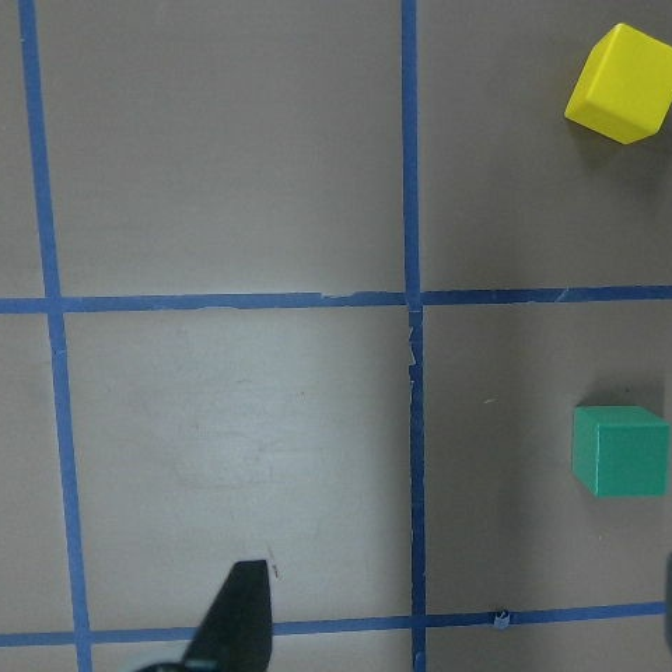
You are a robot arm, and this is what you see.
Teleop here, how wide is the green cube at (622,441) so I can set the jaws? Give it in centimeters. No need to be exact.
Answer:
Something like 6 centimeters.
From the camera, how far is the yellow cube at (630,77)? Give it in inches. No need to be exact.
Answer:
Its depth is about 15 inches.
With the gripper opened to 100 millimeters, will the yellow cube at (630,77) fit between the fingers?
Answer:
yes
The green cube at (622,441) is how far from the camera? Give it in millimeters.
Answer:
418 millimeters.
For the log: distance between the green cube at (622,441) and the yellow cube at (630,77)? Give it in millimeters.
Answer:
It's about 224 millimeters.
